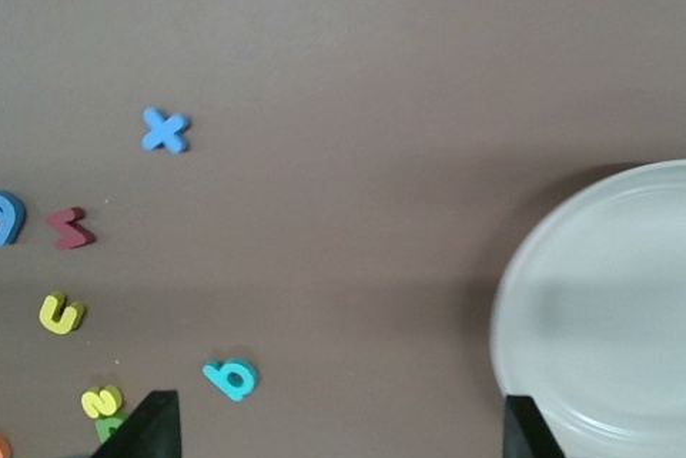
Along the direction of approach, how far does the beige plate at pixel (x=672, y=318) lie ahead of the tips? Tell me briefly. 15.6 centimeters in the pointing direction.
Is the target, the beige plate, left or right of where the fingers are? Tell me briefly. The beige plate? right.
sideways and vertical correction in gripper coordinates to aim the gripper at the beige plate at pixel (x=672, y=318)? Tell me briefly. It's 18.3 centimeters to the right and 2.5 centimeters down.
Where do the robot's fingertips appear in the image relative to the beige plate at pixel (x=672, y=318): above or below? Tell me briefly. The robot's fingertips appear below the beige plate at pixel (x=672, y=318) in the image.
